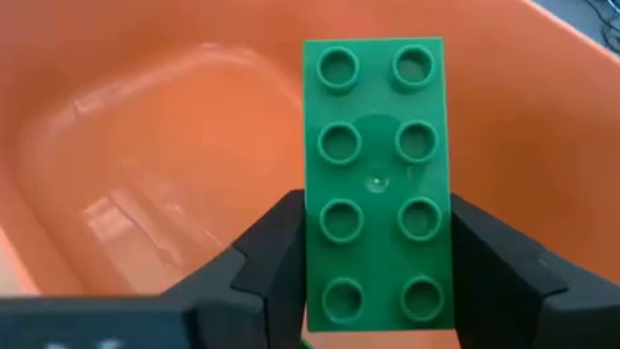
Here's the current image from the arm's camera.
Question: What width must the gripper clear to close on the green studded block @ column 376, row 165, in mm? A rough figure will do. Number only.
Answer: 32

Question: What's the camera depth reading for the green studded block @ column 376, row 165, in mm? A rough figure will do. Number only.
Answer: 96

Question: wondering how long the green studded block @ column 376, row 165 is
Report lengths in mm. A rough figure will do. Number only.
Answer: 66

